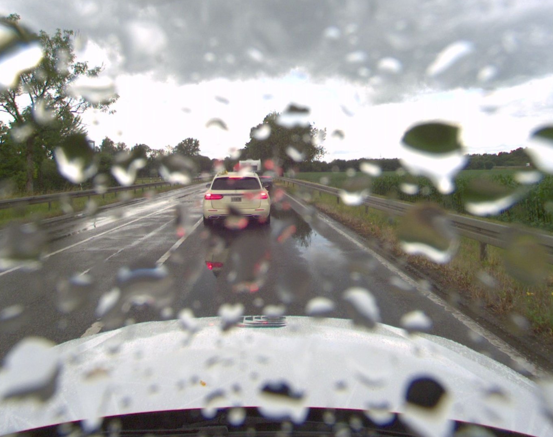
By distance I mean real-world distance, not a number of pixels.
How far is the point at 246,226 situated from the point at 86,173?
46.9 metres

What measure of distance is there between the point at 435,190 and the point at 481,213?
5.66m

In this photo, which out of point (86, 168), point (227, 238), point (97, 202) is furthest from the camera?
point (86, 168)

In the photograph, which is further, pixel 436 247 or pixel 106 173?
pixel 106 173

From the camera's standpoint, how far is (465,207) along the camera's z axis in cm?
2128

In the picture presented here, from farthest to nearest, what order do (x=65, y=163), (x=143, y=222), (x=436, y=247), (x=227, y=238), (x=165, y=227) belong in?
(x=65, y=163) > (x=143, y=222) > (x=165, y=227) > (x=227, y=238) > (x=436, y=247)

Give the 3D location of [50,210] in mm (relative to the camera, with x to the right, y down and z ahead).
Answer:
(-9228, -325, 15599)

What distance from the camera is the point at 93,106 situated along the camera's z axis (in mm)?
25642

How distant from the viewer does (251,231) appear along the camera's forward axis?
10.0 m

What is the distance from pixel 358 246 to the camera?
7.83 meters

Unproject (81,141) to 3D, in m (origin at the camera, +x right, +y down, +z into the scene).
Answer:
(-30.82, -11.90, 59.24)

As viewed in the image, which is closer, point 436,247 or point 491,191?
point 436,247

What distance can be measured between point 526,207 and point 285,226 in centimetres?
1130

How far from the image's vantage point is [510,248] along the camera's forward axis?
17.3 ft

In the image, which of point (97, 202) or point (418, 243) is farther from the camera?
point (97, 202)

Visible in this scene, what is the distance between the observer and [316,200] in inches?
681

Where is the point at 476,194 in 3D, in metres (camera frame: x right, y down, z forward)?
(9.43, -1.21, 19.57)

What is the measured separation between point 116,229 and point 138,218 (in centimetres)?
239

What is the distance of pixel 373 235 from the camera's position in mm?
8927

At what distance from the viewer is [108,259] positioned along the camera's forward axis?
692cm

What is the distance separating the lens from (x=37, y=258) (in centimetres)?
696

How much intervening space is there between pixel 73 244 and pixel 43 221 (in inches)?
232

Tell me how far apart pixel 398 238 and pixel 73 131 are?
62.2 meters
